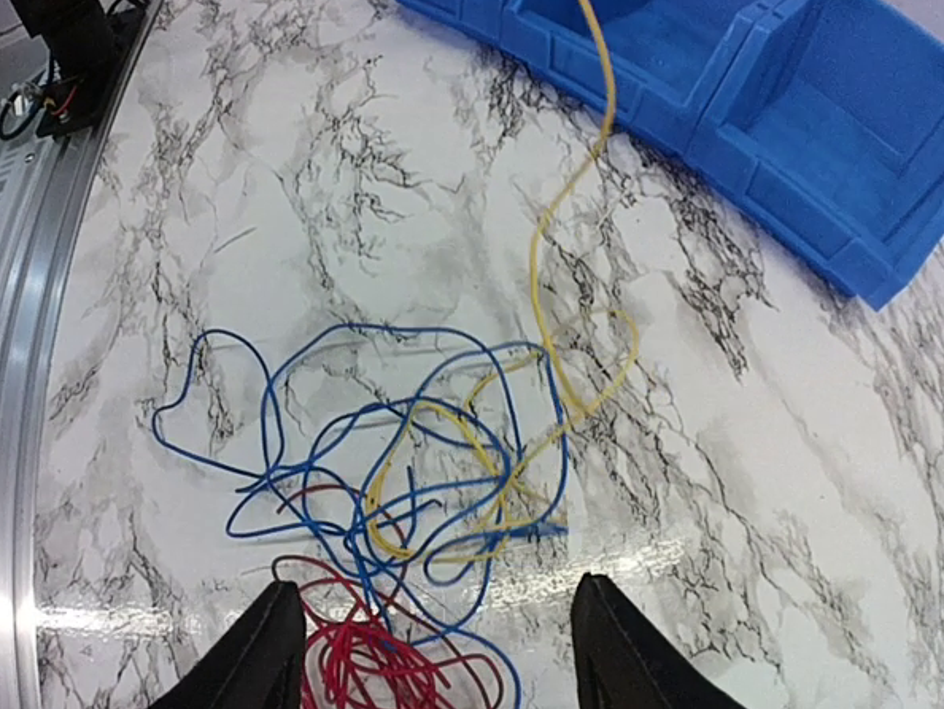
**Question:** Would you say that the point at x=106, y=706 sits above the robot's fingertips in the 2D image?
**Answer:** No

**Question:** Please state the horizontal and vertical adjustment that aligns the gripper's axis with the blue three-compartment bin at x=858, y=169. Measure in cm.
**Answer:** 33.5 cm right and 5.8 cm up

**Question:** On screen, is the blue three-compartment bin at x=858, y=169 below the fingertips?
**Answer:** No

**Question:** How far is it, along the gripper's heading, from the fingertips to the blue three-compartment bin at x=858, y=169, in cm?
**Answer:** Roughly 28.9 cm

